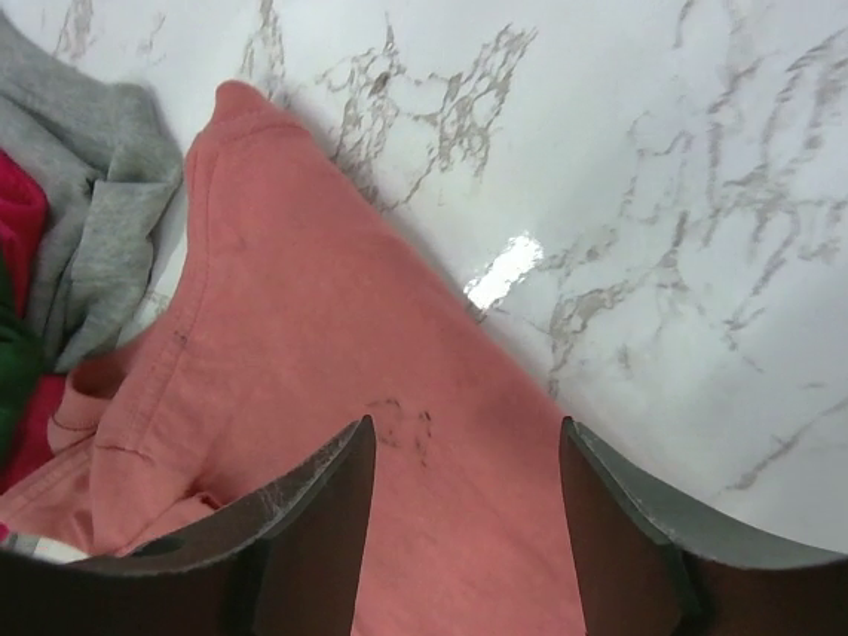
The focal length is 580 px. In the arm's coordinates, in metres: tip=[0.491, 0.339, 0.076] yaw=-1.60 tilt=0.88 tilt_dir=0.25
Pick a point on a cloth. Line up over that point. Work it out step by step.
Cloth: at (86, 137)
Where the gripper would land: (509, 416)
Error right in the picture ≈ -0.196 m
Error up in the picture ≈ 0.117 m
Picture right, in the arm's axes = (cos(yaw), sin(yaw)) = (cos(-1.60), sin(-1.60)) = (-0.029, -1.000)
Picture up, in the arm's axes = (-sin(yaw), cos(yaw)) = (1.000, -0.029)
Move = error right × picture right + error up × picture up = -0.196 × (-0.029, -1.000) + 0.117 × (1.000, -0.029) = (0.123, 0.193) m
Target = tip + move = (0.491, 0.339) + (0.123, 0.193) = (0.614, 0.532) m
Length of the move = √(0.123² + 0.193²) = 0.229 m
Lined up before moving (within 0.02 m)? 0.229 ≥ 0.02, so no
